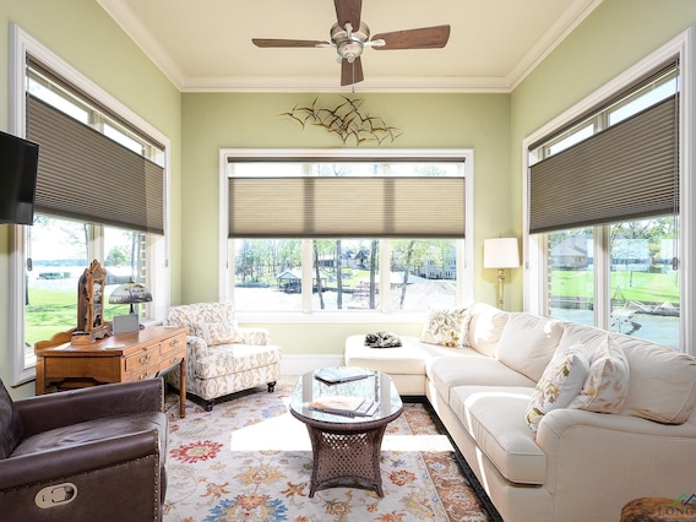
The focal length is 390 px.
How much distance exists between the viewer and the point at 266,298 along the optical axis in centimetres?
445

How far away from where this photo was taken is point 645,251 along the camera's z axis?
261 centimetres

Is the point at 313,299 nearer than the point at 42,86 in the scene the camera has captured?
No

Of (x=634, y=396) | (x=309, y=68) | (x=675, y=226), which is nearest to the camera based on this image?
(x=634, y=396)

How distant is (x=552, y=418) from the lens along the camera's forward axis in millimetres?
1735

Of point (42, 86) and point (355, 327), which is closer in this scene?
point (42, 86)

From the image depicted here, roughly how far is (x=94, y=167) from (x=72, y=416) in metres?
1.75

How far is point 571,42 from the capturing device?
322 cm

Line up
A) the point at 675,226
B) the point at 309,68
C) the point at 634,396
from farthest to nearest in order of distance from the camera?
the point at 309,68
the point at 675,226
the point at 634,396

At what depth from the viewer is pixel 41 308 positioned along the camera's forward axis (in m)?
2.43

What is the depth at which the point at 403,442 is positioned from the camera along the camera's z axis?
274cm

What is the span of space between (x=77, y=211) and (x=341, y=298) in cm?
272

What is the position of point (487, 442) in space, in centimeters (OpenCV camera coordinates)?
(69, 90, 193)

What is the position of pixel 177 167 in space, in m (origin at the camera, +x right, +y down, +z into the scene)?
(-1.87, -1.02, 4.15)

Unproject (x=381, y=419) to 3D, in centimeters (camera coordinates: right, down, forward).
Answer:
(17, 81, 197)

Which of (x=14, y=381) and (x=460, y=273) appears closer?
(x=14, y=381)

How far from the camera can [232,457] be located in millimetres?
2504

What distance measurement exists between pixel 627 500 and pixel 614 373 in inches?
21.4

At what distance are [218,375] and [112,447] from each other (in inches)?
80.2

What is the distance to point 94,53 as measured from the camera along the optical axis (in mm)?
2737

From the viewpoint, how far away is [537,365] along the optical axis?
8.88 feet

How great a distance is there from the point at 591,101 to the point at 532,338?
1.84 metres

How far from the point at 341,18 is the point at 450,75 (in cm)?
223
